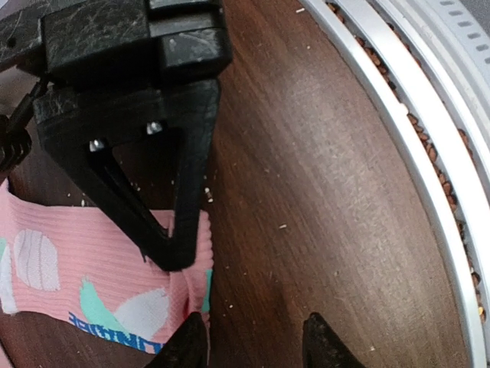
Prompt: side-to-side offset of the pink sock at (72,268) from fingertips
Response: For the pink sock at (72,268): 114 millimetres left.

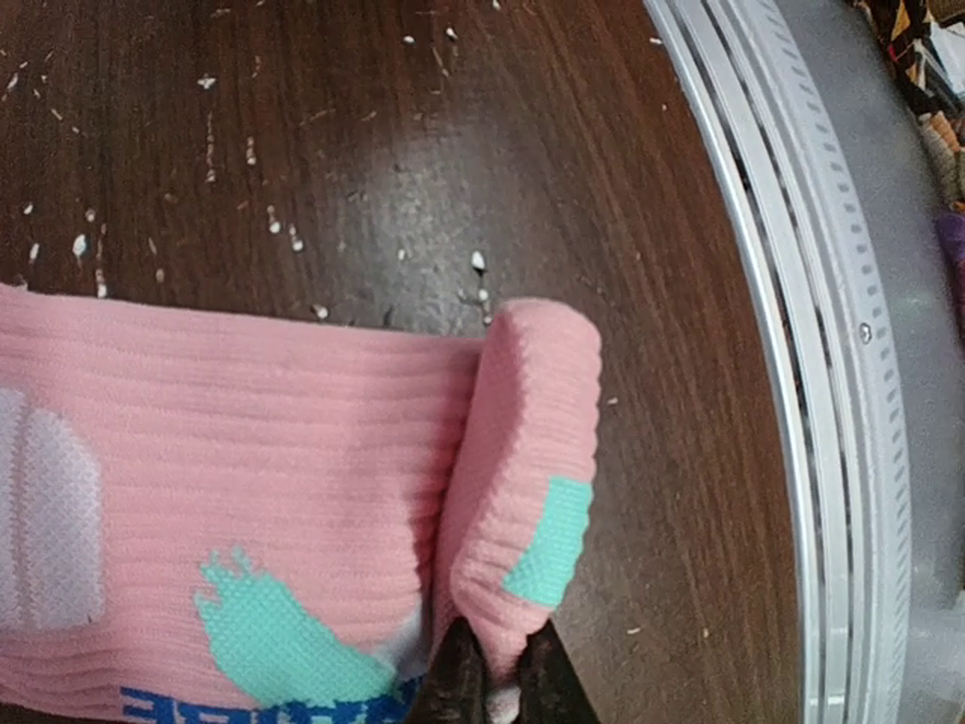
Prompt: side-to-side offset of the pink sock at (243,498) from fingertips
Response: For the pink sock at (243,498): 44 millimetres left.

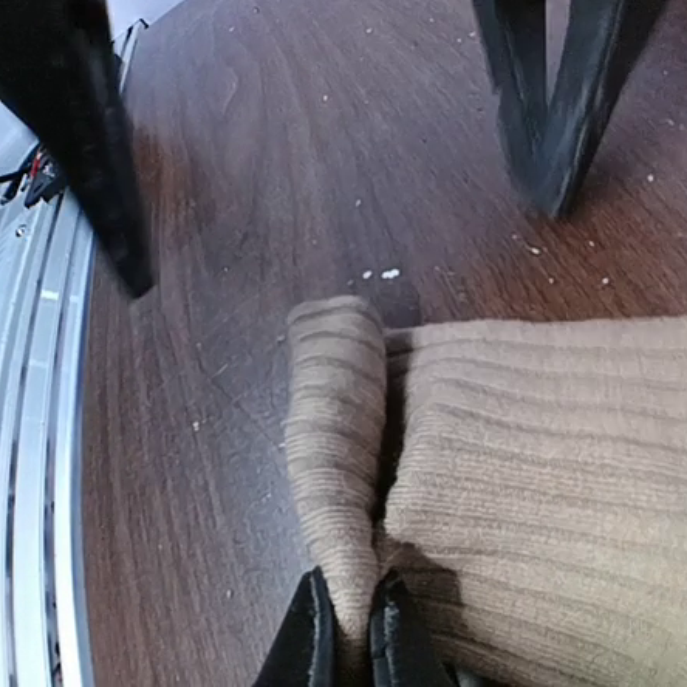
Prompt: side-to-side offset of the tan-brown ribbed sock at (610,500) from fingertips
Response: For the tan-brown ribbed sock at (610,500): 47 millimetres right.

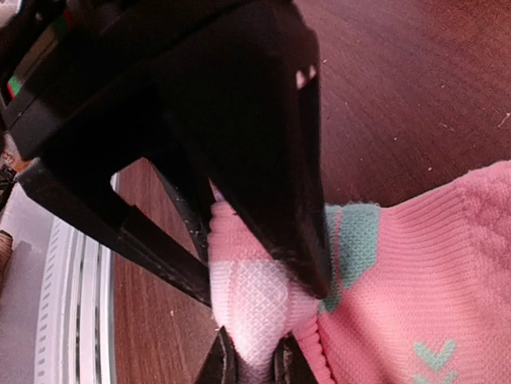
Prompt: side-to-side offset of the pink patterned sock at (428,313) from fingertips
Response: For the pink patterned sock at (428,313): 52 millimetres right.

